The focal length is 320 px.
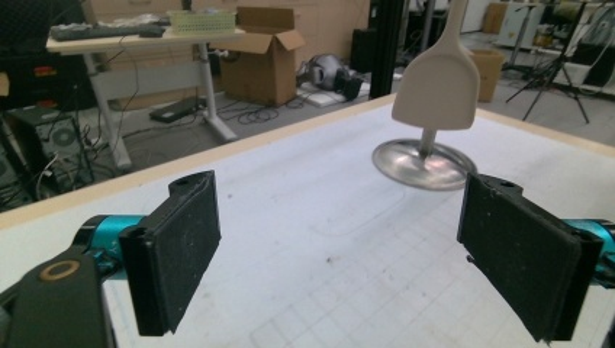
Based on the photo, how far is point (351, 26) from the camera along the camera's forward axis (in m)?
3.187

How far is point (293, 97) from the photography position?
8.186 ft

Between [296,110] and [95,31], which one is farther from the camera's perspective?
[296,110]

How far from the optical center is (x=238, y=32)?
1.481m

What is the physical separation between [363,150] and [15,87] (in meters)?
2.336

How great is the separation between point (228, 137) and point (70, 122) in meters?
0.729

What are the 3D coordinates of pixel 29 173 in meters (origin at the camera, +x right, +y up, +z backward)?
(-1.183, -0.002, -1.332)

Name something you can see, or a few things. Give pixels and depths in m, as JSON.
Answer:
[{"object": "spatula", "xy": [437, 83], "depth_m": 0.394}]

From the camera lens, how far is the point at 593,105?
266.4 cm

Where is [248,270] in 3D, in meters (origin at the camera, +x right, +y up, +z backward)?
(-0.053, -0.090, -0.288)

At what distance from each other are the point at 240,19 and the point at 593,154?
7.672 feet

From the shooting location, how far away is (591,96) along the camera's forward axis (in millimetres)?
2877

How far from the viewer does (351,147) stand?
20.06 inches

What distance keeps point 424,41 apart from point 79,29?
3299 mm

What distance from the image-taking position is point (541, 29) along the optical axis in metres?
3.531

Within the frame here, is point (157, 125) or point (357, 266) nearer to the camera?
point (357, 266)

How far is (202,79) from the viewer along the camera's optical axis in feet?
6.125
